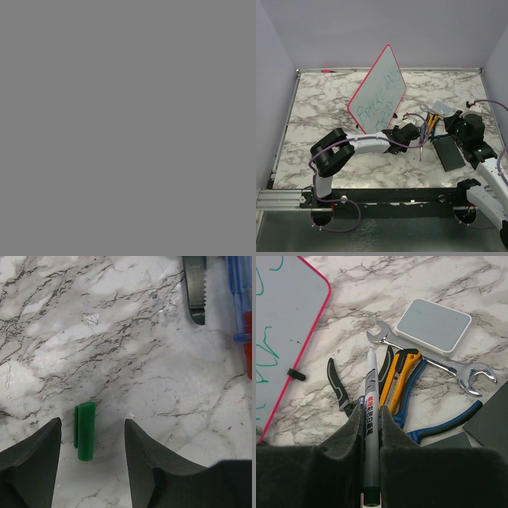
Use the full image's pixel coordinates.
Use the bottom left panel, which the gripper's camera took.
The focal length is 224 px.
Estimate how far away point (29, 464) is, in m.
0.084
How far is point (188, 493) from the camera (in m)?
0.047
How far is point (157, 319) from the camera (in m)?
0.144
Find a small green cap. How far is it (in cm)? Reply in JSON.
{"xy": [85, 431], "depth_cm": 15.2}
